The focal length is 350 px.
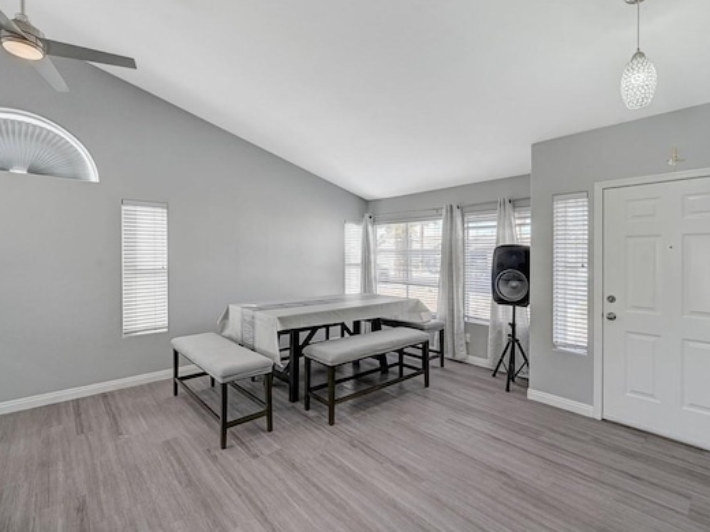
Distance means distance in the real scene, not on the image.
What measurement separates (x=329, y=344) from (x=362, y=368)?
1.26 m

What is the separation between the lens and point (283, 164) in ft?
16.2

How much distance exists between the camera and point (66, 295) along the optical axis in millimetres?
3356

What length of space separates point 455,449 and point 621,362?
161cm

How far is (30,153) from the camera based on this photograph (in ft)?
10.6

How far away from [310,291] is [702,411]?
4334 mm

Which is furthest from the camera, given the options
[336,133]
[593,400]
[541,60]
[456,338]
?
[456,338]

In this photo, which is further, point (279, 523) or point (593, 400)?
point (593, 400)

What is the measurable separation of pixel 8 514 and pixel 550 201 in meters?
4.43

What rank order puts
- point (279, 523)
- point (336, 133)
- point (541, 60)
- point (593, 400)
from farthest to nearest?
point (336, 133)
point (593, 400)
point (541, 60)
point (279, 523)

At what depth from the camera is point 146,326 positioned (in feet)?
12.6

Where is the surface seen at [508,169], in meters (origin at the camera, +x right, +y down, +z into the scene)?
(1.76, -1.11, 3.95)

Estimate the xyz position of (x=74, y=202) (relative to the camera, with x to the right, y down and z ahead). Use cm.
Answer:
(-276, -63, 338)

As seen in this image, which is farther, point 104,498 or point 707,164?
point 707,164

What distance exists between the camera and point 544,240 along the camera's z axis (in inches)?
130

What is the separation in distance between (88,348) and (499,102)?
447 centimetres

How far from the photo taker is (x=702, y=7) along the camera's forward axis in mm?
1742

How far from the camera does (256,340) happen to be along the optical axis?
325 centimetres

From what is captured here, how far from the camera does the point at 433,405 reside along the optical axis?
3313 millimetres

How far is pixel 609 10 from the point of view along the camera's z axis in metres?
1.82

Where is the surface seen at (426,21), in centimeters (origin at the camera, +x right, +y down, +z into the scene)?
(44, -151, 210)

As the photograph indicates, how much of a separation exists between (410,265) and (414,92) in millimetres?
2978

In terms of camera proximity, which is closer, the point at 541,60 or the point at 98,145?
the point at 541,60
